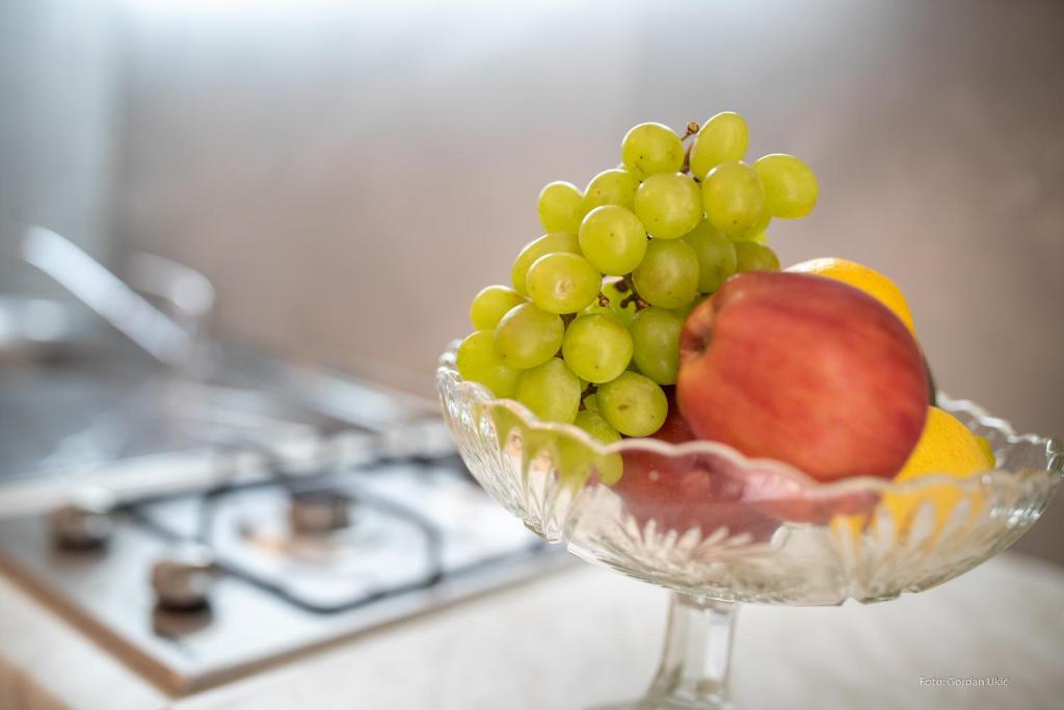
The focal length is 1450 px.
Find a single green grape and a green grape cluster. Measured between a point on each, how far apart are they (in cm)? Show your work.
Single green grape: at (563, 282), depth: about 50.0 cm
Green grape cluster: at (630, 274), depth: about 53.9 cm
Difference in the image plane: about 2.6 cm
Depth difference = 53.9 - 50.0 = 3.9 cm
Distance = sqrt(difference in the image plane^2 + depth difference^2) = sqrt(2.6^2 + 3.9^2) = 4.7 cm
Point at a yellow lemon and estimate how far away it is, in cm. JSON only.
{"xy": [932, 459], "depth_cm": 50.3}
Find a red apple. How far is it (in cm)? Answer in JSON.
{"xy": [802, 375], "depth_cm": 45.9}
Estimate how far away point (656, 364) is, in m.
0.511
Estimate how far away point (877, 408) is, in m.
0.459
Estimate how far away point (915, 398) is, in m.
0.466
